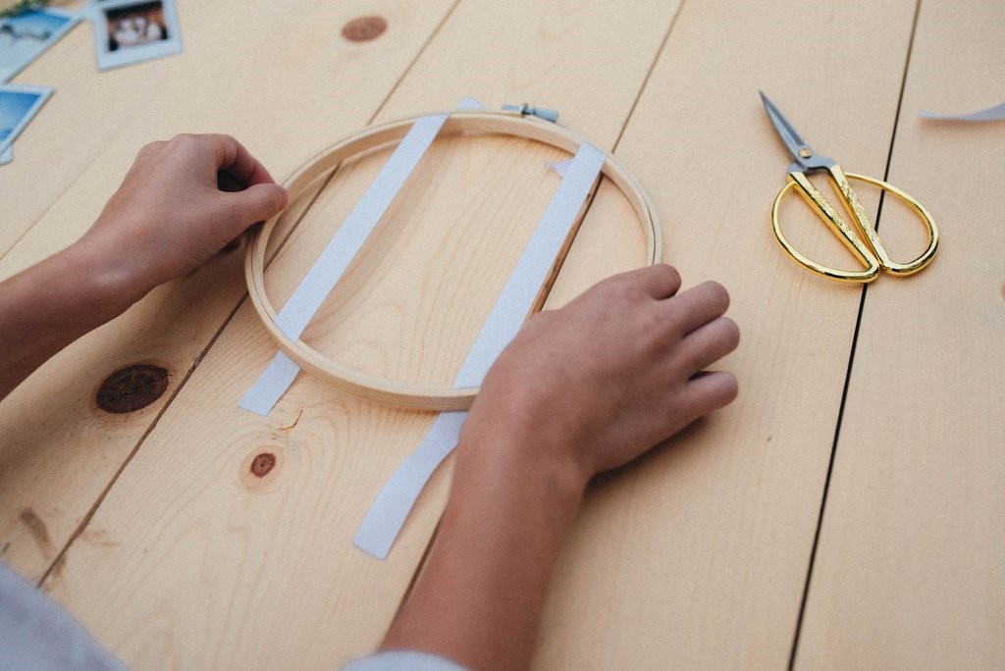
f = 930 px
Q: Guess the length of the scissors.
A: 109 millimetres
